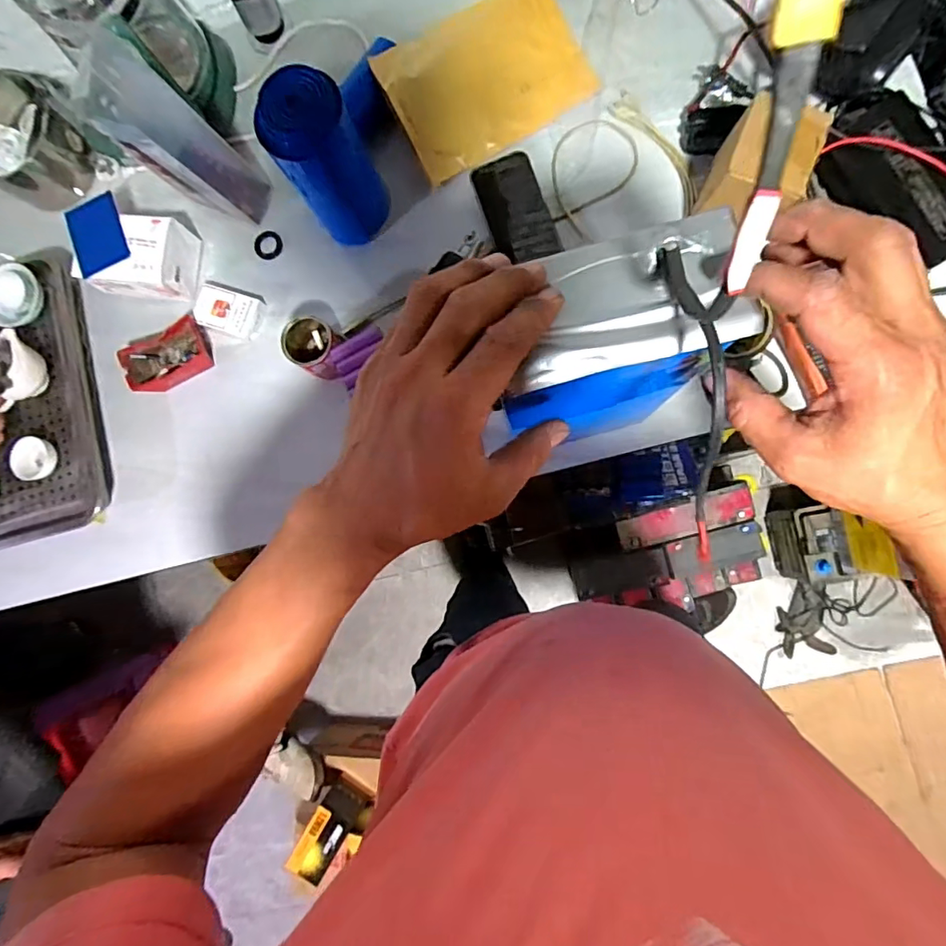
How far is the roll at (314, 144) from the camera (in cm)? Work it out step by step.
Endpoints: (270, 74), (384, 226)
Actual span ≈ 22.2 cm
Apparent span = √((384 - 270)² + (226 - 74)²) = 190 px
Focal length ≈ 530 px
Distance = focal length × actual span / apparent span = 530 × 22.2 / 190 = 61.9 cm
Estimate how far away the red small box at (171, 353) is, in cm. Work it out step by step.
Endpoints: (124, 379), (208, 337)
Actual span ≈ 12.6 cm
Apparent span = √((208 - 124)² + (379 - 337)²) = 94 px
Distance = focal length × actual span / apparent span = 530 × 12.6 / 94 = 71.0 cm
